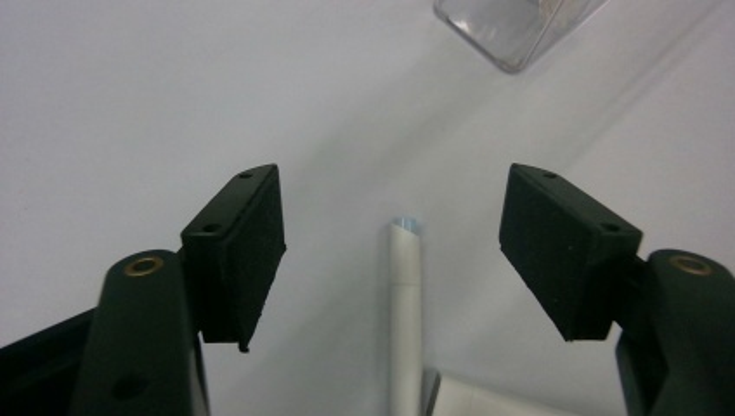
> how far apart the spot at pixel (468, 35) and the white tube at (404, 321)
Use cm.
14.7 cm
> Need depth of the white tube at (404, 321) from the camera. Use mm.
156 mm
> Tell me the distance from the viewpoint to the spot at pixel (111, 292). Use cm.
6.6 cm
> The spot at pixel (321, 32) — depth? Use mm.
201 mm
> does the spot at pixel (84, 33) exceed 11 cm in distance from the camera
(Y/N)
Y
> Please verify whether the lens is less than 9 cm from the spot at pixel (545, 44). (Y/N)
N
